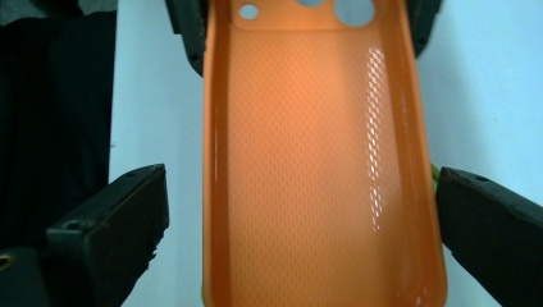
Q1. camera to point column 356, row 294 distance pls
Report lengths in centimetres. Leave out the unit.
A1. 8.7

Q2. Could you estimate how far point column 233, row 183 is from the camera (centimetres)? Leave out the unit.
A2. 9.2

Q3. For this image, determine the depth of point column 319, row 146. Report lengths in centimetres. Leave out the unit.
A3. 9.6

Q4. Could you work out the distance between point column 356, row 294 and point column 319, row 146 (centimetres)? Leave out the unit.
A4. 4.9

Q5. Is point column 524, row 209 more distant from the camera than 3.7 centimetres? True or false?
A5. true

